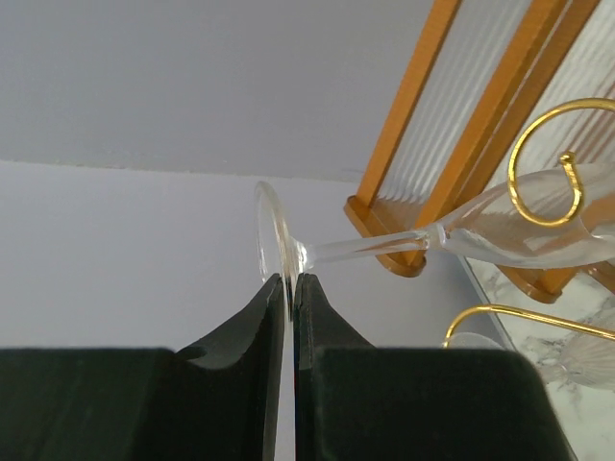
Input: What is the depth value of the spot at pixel (163, 192)? (Unit: centimetres)
Output: Around 53.5 cm.
Input: How far is the spot at pixel (240, 180) from me, looking through this camera? (Unit: centimetres)
Output: Around 60.5 cm.
Input: Quick one: the spot at pixel (459, 43) or the spot at pixel (248, 242), which is farther out from the camera?
Output: The spot at pixel (248, 242).
